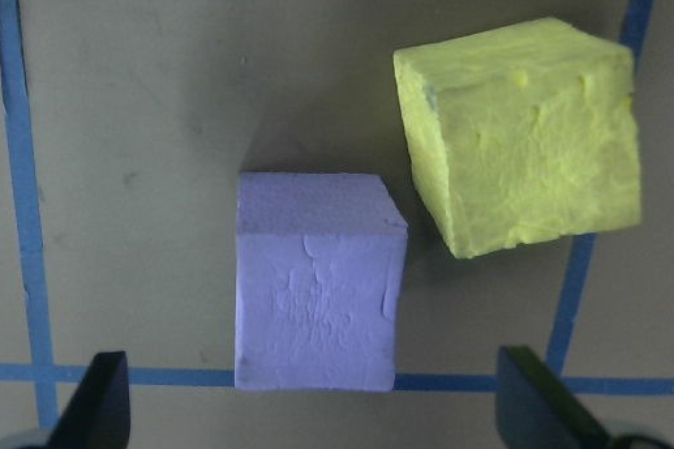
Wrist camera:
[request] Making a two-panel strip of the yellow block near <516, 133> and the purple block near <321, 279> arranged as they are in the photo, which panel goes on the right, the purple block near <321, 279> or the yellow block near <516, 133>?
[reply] The yellow block
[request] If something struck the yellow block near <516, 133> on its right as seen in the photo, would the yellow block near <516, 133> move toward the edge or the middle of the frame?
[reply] The middle
